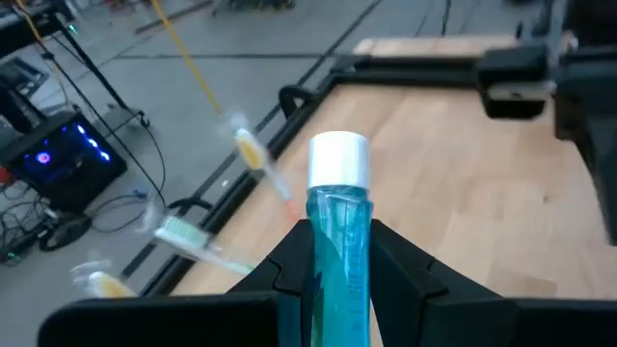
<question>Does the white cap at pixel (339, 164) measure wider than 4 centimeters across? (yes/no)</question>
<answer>No</answer>
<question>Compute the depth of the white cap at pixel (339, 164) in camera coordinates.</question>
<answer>~10.0 centimeters</answer>
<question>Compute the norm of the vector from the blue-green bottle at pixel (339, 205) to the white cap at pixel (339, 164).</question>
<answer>~1.3 centimeters</answer>
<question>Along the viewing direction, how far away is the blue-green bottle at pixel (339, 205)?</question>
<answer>~9.5 centimeters</answer>
